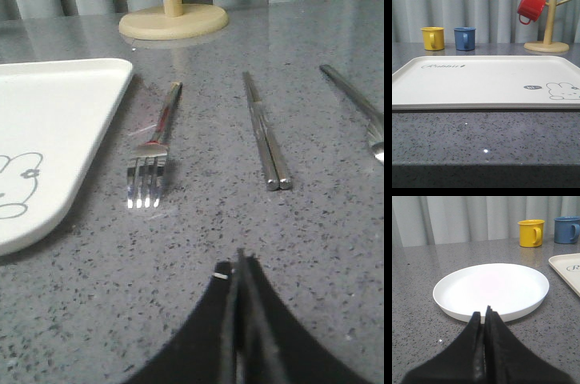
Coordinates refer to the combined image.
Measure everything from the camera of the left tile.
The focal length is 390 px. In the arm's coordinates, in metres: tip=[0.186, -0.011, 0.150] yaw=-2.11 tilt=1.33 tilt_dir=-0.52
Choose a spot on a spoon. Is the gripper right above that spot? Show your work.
Spoon: pixel (383, 119)
Spot straight below the gripper: (253, 373)
Error right in the picture ≈ 0.103 m
Error up in the picture ≈ 0.185 m
Picture right, in the arm's axes = (cos(yaw), sin(yaw)) = (cos(-2.11), sin(-2.11)) = (-0.513, -0.858)
Picture up, in the arm's axes = (-sin(yaw), cos(yaw)) = (0.858, -0.513)
Move = error right * picture right + error up * picture up = 0.103 * (-0.513, -0.858) + 0.185 * (0.858, -0.513) = (0.106, -0.183) m
New position = tip + move = (0.186, -0.011) + (0.106, -0.183) = (0.292, -0.194) m
Length of the move = sqrt(0.106^2 + (-0.183)^2) = 0.211 m
Lined up (within 0.02 m)? 0.211 >= 0.02, so no
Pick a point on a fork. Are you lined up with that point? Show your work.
Fork: pixel (153, 151)
Spot straight below the gripper: (253, 373)
Error right in the picture ≈ -0.055 m
Error up in the picture ≈ 0.135 m
Picture right, in the arm's axes = (cos(yaw), sin(yaw)) = (cos(-2.11), sin(-2.11)) = (-0.513, -0.858)
Picture up, in the arm's axes = (-sin(yaw), cos(yaw)) = (0.858, -0.513)
Move = error right * picture right + error up * picture up = -0.055 * (-0.513, -0.858) + 0.135 * (0.858, -0.513) = (0.144, -0.022) m
New position = tip + move = (0.186, -0.011) + (0.144, -0.022) = (0.330, -0.033) m
Length of the move = sqrt(0.144^2 + (-0.022)^2) = 0.146 m
Lined up (within 0.02 m)? 0.146 >= 0.02, so no
